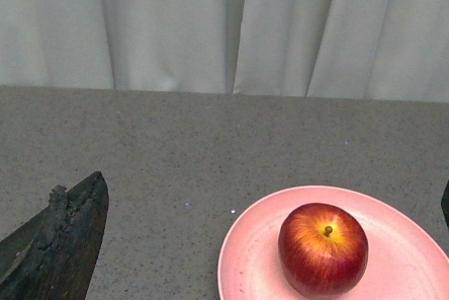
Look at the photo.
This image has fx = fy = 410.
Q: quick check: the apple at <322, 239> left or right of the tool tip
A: right
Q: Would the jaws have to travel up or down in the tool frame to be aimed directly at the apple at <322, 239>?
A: down
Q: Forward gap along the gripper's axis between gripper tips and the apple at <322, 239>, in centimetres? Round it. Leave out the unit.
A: 17
